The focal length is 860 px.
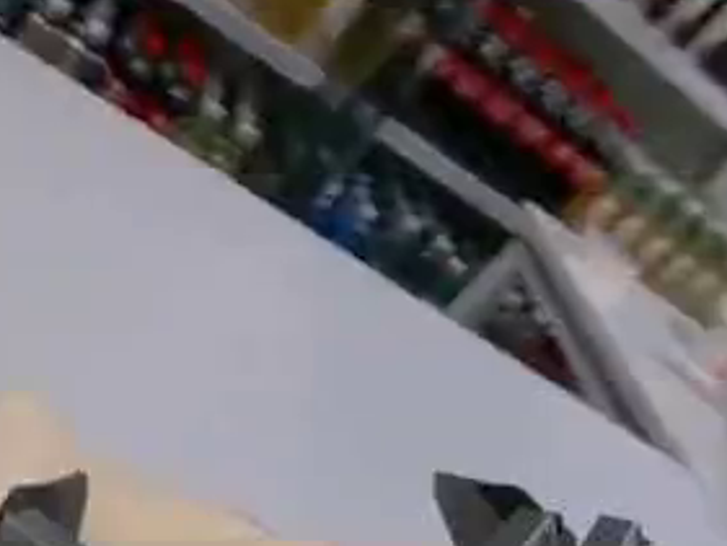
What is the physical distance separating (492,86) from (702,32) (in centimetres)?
36.2

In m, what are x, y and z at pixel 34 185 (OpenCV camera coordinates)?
(-0.175, -0.047, 0.433)

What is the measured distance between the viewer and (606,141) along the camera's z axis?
1.591m

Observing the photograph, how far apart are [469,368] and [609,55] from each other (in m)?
1.297

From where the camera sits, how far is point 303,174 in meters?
1.389

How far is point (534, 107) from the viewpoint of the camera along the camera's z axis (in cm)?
152.0

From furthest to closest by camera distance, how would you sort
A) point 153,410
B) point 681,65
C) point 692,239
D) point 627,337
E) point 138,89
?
point 692,239 → point 681,65 → point 138,89 → point 627,337 → point 153,410

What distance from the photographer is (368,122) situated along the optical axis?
4.393ft

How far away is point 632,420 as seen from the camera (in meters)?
1.021

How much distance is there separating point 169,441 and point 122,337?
60mm

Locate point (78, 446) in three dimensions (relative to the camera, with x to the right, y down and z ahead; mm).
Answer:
(-112, 68, 322)

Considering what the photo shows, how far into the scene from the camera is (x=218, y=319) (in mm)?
469

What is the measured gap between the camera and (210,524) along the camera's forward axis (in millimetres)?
339

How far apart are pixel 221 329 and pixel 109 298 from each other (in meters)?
0.075

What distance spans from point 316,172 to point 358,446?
0.946 m

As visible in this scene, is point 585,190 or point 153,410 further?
point 585,190

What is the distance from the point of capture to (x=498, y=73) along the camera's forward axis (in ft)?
4.850

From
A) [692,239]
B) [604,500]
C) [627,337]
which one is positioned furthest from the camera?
[692,239]

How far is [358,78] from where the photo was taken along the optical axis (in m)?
1.309

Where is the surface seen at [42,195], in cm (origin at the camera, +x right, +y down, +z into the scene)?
(-17.0, -4.1, 43.3)

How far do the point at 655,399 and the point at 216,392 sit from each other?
0.732 metres

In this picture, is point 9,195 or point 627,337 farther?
point 627,337
